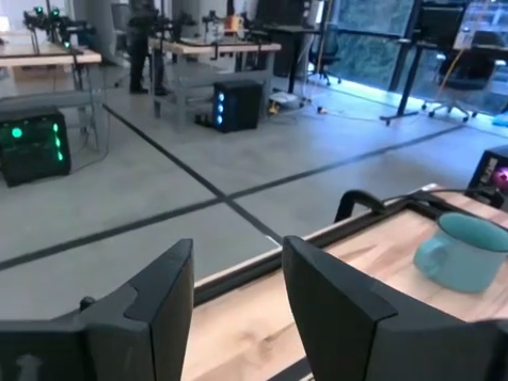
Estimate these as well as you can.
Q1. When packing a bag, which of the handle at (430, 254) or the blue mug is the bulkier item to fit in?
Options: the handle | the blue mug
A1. the blue mug

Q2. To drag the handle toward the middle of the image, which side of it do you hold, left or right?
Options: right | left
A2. left

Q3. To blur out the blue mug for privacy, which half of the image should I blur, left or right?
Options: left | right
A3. right

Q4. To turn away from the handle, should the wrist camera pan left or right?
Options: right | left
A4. left

